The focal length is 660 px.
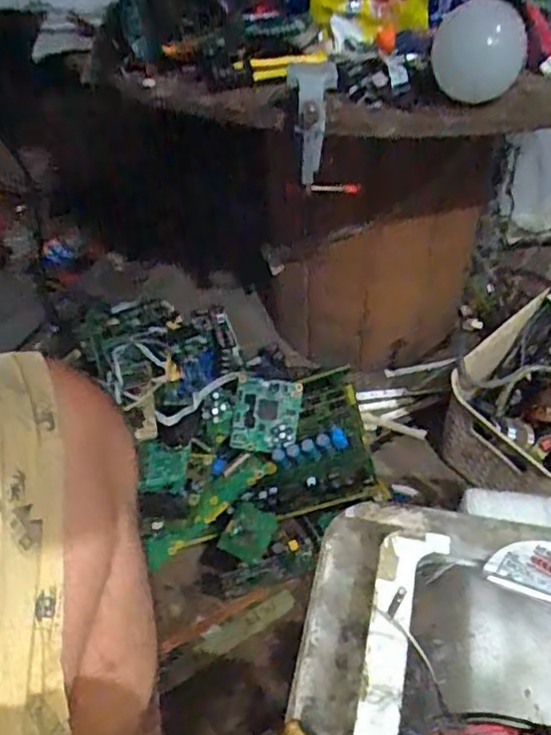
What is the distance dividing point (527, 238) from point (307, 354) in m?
0.471

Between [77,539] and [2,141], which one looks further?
[2,141]

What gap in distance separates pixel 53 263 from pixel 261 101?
83.4cm

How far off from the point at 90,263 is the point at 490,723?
3.674ft

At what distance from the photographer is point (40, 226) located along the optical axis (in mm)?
1361

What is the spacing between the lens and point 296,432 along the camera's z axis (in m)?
0.835

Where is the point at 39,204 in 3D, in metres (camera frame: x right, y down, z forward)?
(-0.445, -0.303, 1.302)

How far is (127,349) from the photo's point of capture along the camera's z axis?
88.9 cm

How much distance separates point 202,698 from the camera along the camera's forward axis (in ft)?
2.244

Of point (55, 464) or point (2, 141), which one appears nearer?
point (55, 464)

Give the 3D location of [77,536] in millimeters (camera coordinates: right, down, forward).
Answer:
(-110, 94, 359)

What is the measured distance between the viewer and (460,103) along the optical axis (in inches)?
19.30

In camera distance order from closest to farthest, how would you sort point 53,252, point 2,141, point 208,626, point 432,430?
1. point 208,626
2. point 432,430
3. point 2,141
4. point 53,252

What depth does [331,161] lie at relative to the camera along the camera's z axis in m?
0.541

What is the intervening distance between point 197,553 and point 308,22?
570 millimetres

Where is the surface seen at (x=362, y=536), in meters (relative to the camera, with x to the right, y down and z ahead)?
(0.062, 0.121, 0.453)

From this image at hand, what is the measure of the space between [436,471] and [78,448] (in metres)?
0.580

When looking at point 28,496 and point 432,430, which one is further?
point 432,430

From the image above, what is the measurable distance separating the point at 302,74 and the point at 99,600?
389 millimetres

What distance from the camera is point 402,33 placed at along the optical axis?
0.580 meters

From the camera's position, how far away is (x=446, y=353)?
3.332 feet

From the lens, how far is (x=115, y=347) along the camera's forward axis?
890 millimetres

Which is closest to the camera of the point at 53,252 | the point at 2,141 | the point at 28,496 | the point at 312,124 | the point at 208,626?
the point at 28,496
